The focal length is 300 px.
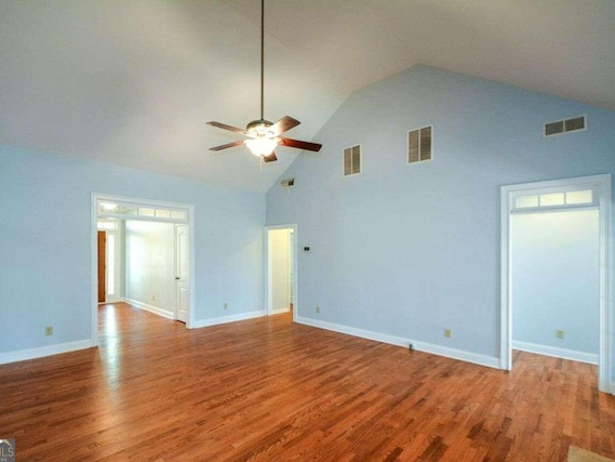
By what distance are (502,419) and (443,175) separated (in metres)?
3.07

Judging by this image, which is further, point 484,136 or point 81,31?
point 484,136

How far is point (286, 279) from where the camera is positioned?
768 centimetres

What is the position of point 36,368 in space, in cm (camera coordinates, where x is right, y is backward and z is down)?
(-359, -371, 181)

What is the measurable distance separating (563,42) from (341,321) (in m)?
4.77

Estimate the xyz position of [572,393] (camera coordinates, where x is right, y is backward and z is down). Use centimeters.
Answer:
(286, -338, 176)

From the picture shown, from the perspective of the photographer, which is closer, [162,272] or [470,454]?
[470,454]

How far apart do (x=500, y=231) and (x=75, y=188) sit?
6.25 m

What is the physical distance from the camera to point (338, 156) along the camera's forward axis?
5.76m

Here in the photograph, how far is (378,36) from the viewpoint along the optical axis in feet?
12.3

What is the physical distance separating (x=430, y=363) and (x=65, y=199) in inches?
233

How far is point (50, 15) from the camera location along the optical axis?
2743 millimetres

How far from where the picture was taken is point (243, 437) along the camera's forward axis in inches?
95.5

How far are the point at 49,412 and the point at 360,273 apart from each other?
4.48 metres

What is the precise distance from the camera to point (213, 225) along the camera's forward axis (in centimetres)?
624

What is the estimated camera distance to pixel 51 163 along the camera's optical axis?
4259 millimetres

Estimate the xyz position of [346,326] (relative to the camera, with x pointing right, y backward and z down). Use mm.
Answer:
(710, -5583, 1783)

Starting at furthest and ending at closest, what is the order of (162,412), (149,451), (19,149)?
(19,149)
(162,412)
(149,451)

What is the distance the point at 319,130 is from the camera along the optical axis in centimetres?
606

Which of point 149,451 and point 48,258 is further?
point 48,258

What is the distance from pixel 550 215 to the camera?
4624 millimetres

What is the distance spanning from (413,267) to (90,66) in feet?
16.7

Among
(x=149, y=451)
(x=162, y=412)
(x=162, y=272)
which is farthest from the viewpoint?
(x=162, y=272)
